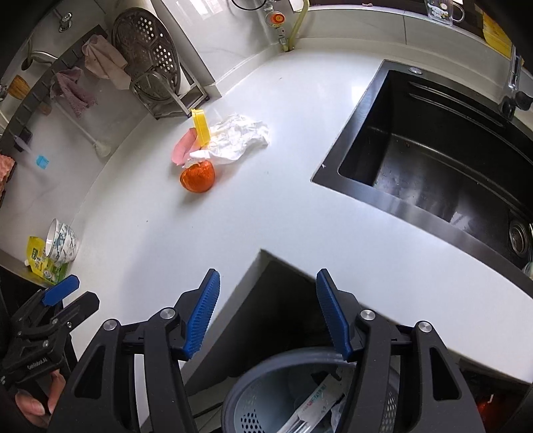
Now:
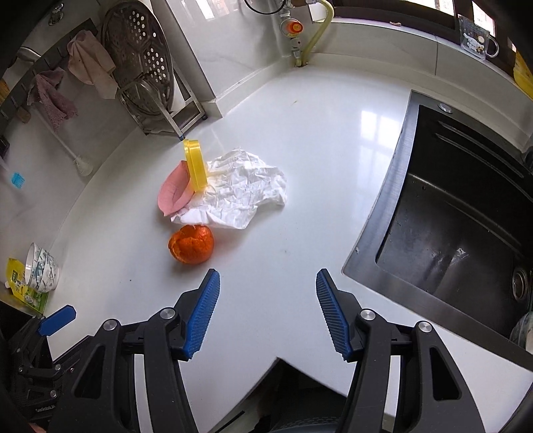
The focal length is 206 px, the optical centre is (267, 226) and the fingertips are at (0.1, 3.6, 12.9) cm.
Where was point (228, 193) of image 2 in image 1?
[226, 143]
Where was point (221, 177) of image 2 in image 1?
[221, 134]
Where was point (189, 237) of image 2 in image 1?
[195, 168]
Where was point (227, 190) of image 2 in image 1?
[226, 142]
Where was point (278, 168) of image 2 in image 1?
[263, 122]
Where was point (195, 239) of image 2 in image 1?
[200, 169]
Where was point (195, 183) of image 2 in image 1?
[201, 140]
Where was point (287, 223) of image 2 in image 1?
[269, 155]
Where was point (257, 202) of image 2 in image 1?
[246, 142]
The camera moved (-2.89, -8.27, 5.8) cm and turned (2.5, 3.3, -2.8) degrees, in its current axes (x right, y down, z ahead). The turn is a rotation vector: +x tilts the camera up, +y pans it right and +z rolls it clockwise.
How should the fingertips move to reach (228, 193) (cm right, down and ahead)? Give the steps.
Match in image 1: (226, 143)
Lens distortion: too large to triangulate
Depth ≈ 25.4 cm
Right of the camera ≈ -5.0 cm
Down from the camera ≈ -4.3 cm
Offset = (right, down, depth) - fingertips = (-5.0, -4.3, 25.4) - (0.1, 3.6, 12.9) = (-5.1, -7.9, 12.5) cm
Is that point where the fingertips would close? no
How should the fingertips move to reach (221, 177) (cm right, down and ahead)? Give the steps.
Match in image 1: (221, 134)
Lens distortion: too large to triangulate
Depth ≈ 26.9 cm
Right of the camera ≈ -6.3 cm
Down from the camera ≈ -6.7 cm
Offset = (right, down, depth) - fingertips = (-6.3, -6.7, 26.9) - (0.1, 3.6, 12.9) = (-6.4, -10.3, 14.0) cm
Is that point where the fingertips would close? no
